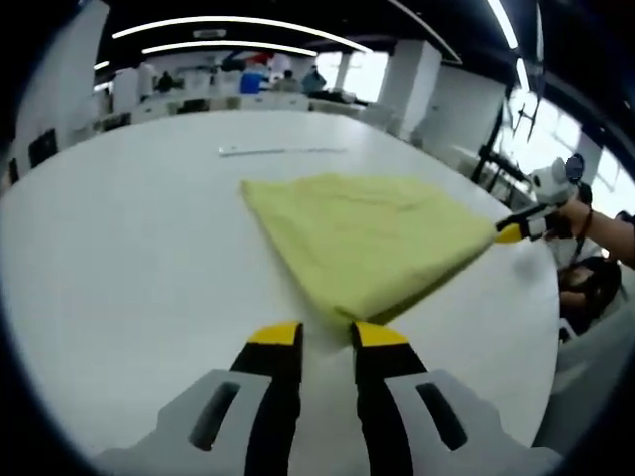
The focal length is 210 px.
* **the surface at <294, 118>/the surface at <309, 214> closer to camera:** The surface at <309, 214>
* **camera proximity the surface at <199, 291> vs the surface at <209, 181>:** The surface at <199, 291>
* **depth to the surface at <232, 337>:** 0.116 m
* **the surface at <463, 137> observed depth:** 3.270 m
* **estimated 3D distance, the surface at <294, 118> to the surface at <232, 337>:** 0.793 m
